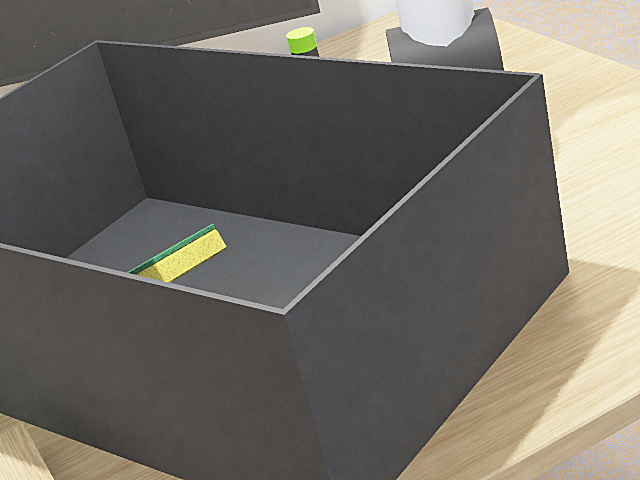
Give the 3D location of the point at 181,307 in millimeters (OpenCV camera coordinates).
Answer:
(-107, 52, 949)

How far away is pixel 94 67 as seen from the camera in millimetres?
1485

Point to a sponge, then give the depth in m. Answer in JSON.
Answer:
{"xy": [182, 256], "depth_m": 1.225}

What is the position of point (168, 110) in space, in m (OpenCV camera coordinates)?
(-0.181, -0.154, 1.469)

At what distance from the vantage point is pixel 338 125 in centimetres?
131.4

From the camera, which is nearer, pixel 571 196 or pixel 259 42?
pixel 571 196

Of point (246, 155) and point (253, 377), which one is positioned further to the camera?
point (246, 155)

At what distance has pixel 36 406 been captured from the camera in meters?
1.187

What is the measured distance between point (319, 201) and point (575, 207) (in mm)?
284

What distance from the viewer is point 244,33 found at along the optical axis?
188.7 cm

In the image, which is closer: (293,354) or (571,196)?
(293,354)

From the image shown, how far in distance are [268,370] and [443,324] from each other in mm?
197

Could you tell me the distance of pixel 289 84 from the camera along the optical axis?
4.347 feet

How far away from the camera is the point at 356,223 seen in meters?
1.379

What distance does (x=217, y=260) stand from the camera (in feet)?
4.621

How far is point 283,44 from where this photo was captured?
1.925 m

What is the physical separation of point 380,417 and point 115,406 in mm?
250

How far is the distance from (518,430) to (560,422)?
3.6 cm
